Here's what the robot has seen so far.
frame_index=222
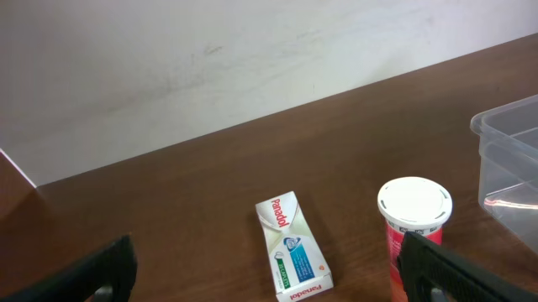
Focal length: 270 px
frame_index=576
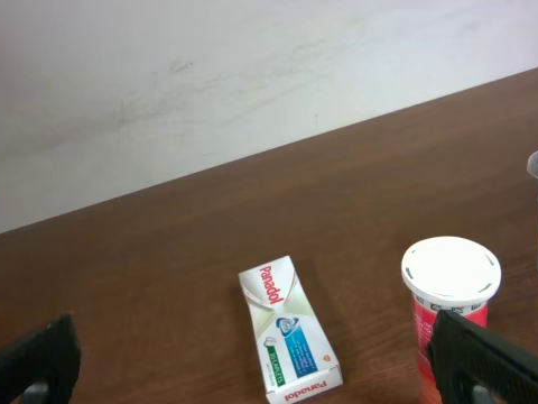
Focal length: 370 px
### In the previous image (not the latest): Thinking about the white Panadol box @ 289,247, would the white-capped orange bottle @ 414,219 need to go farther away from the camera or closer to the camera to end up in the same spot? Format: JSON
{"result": "farther"}

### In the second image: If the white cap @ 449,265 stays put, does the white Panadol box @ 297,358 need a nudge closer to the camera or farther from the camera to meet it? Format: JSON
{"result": "closer"}

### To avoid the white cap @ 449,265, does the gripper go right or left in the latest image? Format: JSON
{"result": "left"}

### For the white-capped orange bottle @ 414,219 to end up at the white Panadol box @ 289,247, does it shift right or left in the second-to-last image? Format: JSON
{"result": "left"}

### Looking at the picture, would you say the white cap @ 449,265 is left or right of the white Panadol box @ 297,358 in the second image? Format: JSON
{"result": "right"}

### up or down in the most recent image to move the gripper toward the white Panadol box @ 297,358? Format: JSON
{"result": "down"}

